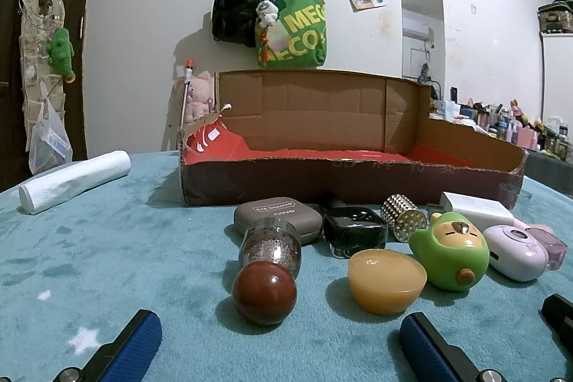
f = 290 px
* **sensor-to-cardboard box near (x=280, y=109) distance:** 17.5 inches
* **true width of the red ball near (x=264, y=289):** 1.0 inches
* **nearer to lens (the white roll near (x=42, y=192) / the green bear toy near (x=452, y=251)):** the green bear toy
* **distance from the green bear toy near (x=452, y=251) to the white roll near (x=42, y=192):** 14.0 inches
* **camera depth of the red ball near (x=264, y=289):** 4.2 inches
